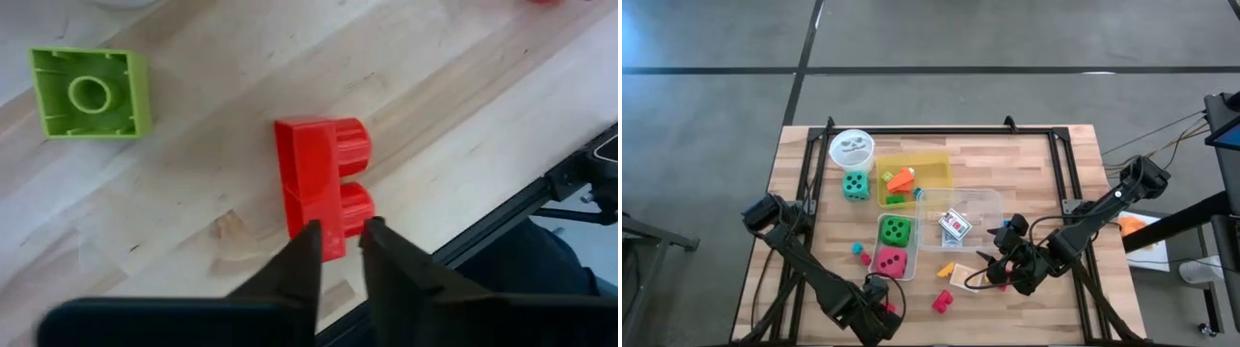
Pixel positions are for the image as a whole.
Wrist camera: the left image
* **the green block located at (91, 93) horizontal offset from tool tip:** left 9.5 centimeters
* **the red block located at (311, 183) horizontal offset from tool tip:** left 1.0 centimeters
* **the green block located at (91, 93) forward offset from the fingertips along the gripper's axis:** 2.5 centimeters
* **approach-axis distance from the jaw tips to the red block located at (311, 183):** 2.3 centimeters
